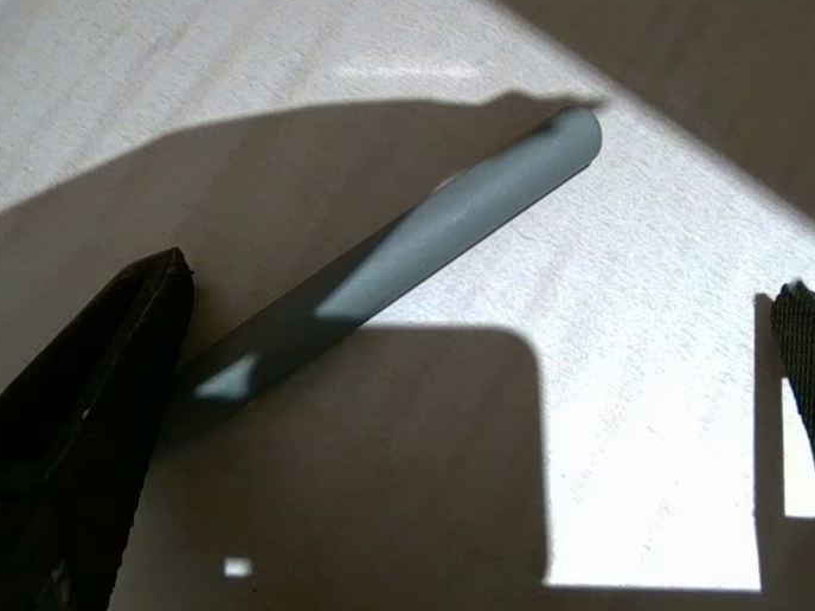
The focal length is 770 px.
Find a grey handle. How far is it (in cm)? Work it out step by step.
Pixel: (418, 235)
Edge pixels: (358, 244), (397, 300)
Size in the image = √((397 - 358)² + (300 - 244)²) = 68 px
Physical size ≈ 1.1 cm
Depth = focal length × physical size / size in the image = 770 × 1.1 / 68 = 12.5 cm
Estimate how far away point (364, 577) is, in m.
0.126
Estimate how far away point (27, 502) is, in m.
0.074
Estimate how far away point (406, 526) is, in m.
0.128
